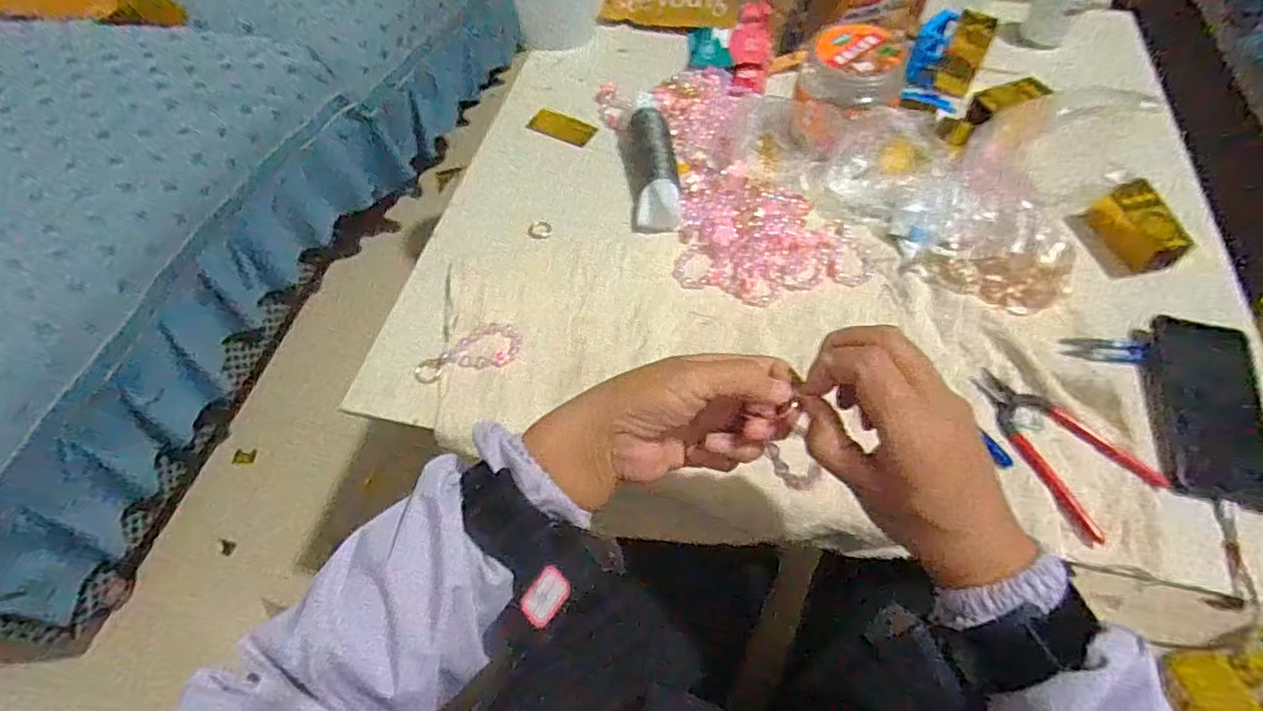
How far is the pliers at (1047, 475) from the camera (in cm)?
47.3
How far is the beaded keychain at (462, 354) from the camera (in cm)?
52.5
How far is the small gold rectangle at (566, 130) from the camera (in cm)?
69.5
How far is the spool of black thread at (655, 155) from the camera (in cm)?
62.8
